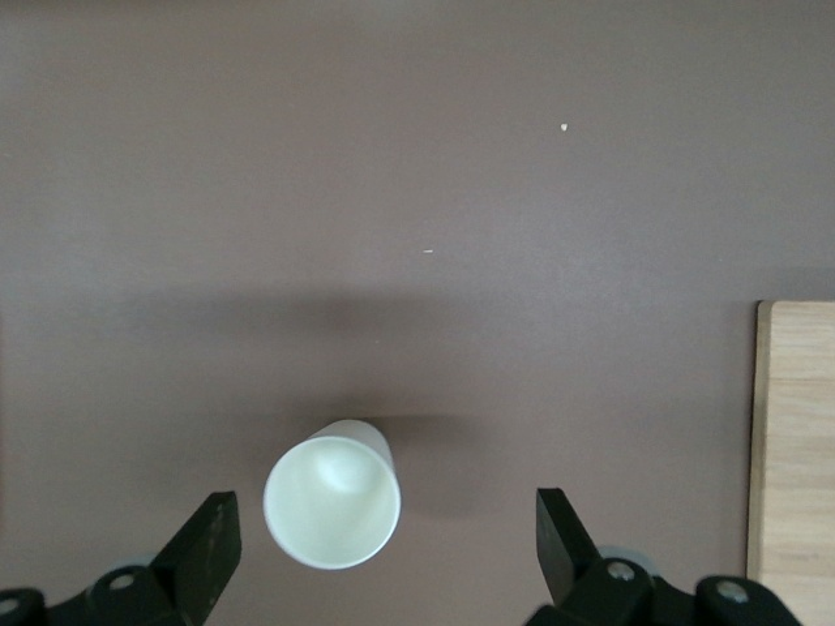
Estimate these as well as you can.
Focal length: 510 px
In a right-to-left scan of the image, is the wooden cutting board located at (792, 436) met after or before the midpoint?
before
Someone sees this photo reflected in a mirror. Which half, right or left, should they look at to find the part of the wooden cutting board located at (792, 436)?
left
